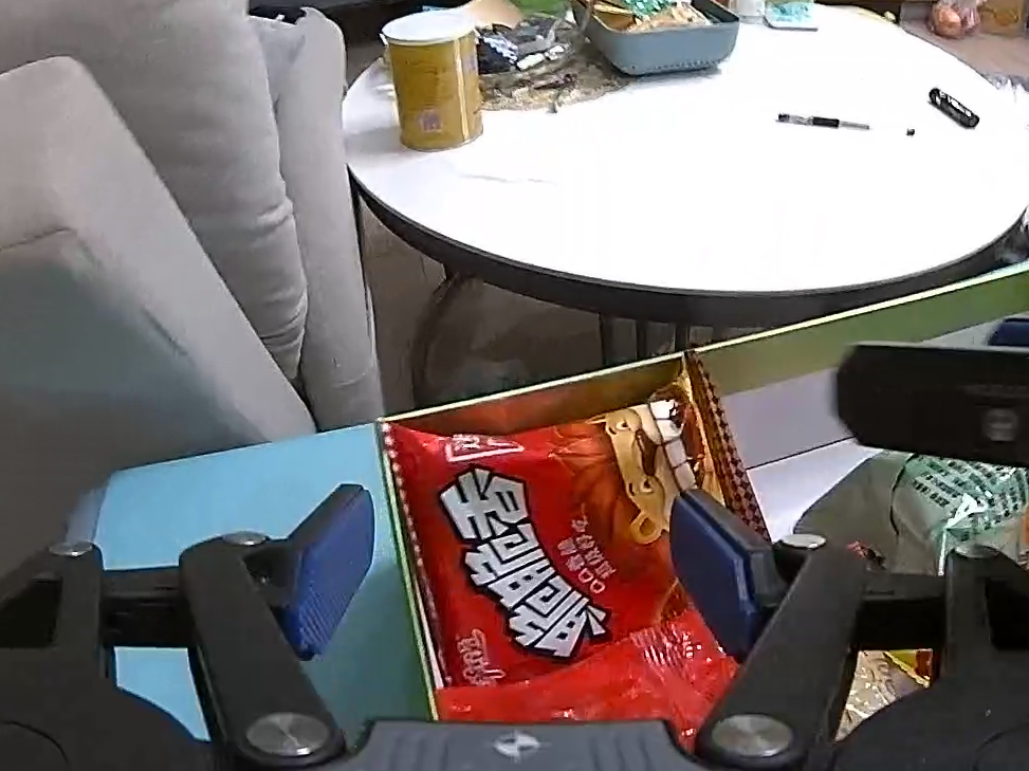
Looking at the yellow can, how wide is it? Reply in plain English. The real width of the yellow can is roughly 3.0 in.
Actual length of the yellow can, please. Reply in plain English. A ruler laid along the yellow can would read about 5.2 in.
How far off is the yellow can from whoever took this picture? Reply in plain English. The estimated depth of the yellow can from the camera is 26.6 in.
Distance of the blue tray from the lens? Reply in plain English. In camera coordinates, the blue tray has a depth of 32.2 in.
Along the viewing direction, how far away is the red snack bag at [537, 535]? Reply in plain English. Along the camera's viewing axis, the red snack bag at [537, 535] is 8.5 in out.
